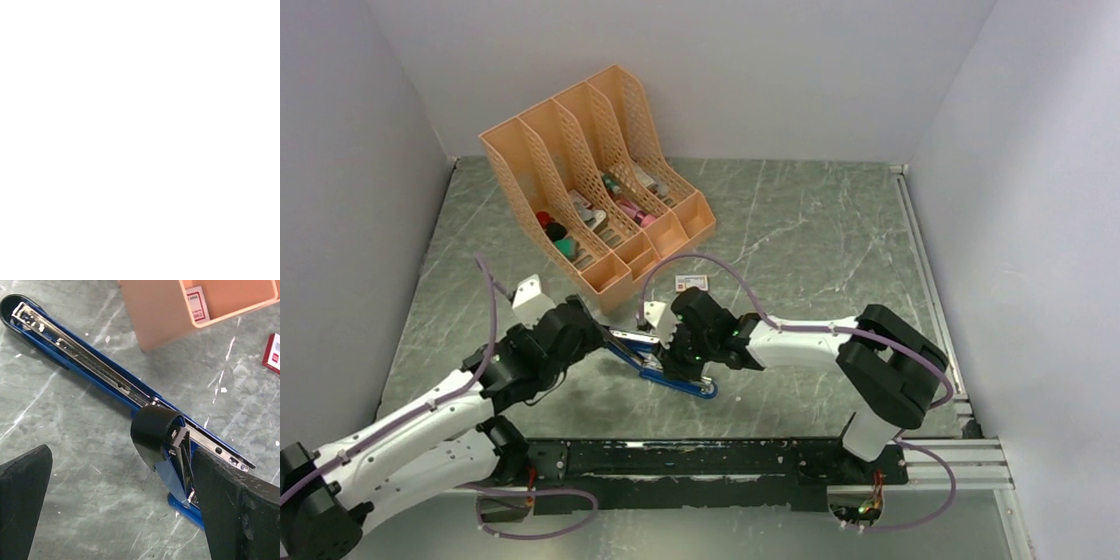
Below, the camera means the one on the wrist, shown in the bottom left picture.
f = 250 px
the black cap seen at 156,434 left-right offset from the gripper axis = Right: 0.9 inches
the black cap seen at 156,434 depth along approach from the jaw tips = 0.6 inches
